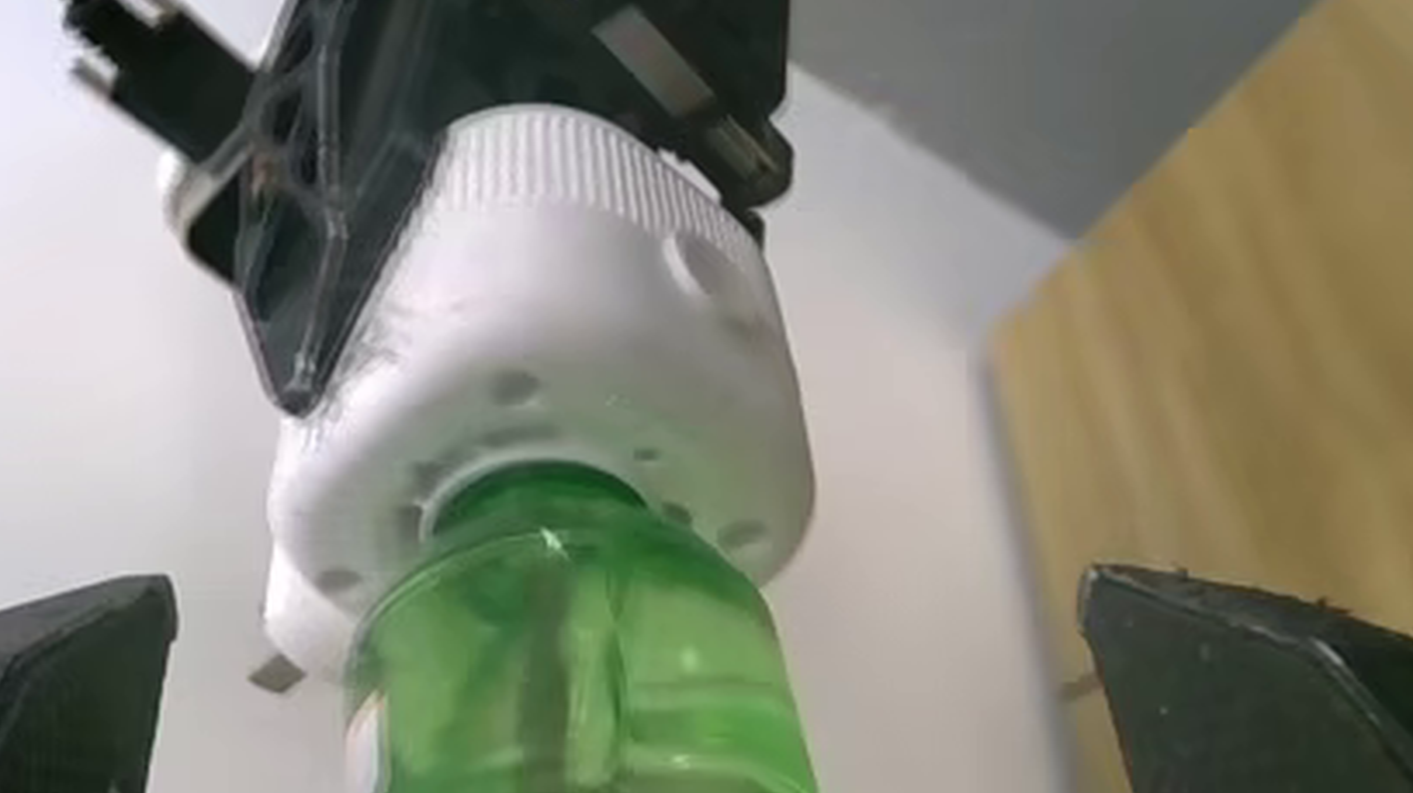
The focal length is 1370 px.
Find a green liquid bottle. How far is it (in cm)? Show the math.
Position in the image: (593, 763)
Edge pixels: (361, 722), (798, 722)
Size in pixels = 798 − 361 = 437 px
Real size ≈ 3.6 cm
Depth = focal length × real size / size in pixels = 1370 × 3.6 / 437 = 11.3 cm
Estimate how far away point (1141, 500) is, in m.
0.461
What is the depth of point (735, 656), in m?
0.114
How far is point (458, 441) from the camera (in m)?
0.125
